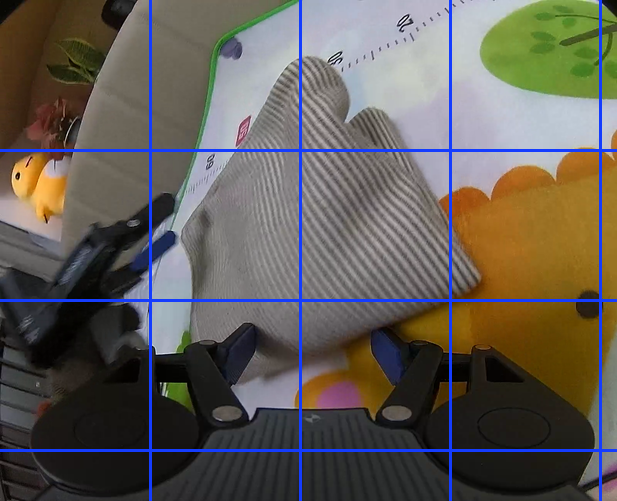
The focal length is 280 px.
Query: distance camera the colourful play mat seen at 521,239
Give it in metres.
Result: I'd estimate 0.114 m.
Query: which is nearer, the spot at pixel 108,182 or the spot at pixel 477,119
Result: The spot at pixel 477,119 is closer to the camera.
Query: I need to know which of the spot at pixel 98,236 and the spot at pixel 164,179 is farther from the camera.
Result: The spot at pixel 164,179 lies farther out.
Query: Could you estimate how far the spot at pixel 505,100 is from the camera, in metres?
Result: 0.130 m.
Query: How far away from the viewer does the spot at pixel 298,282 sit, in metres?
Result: Estimated at 0.143 m.
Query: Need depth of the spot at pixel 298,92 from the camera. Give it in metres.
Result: Roughly 0.123 m.
